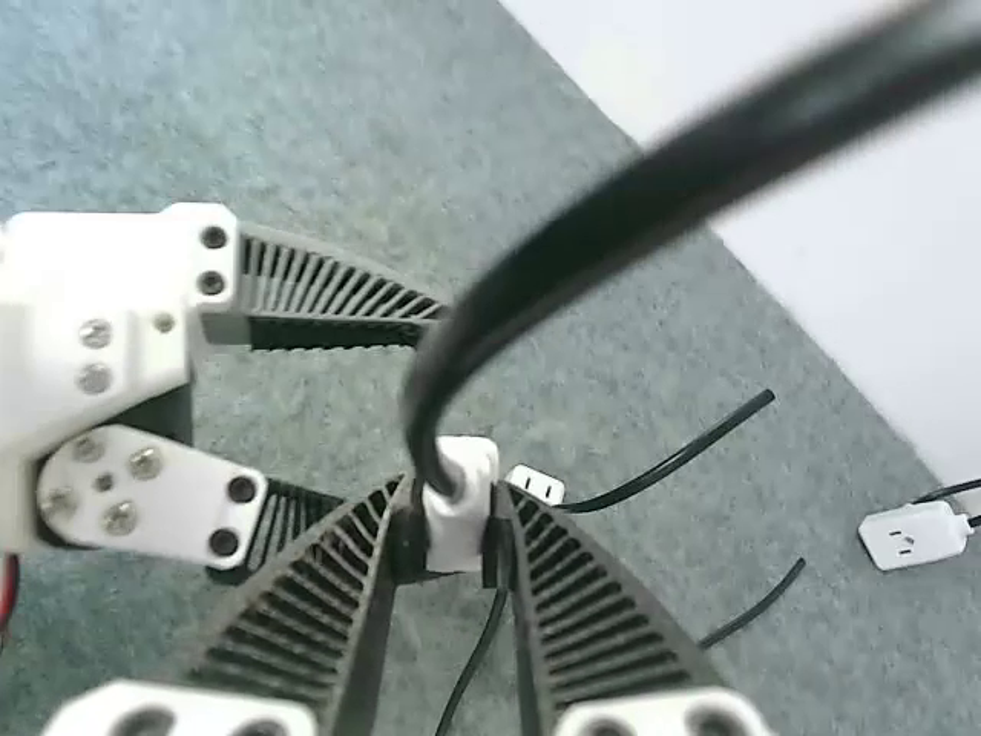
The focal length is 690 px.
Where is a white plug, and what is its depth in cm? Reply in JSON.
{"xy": [914, 535], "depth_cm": 41.2}
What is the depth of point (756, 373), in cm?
48.7
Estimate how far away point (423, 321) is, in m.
0.17
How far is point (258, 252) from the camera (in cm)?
15.5
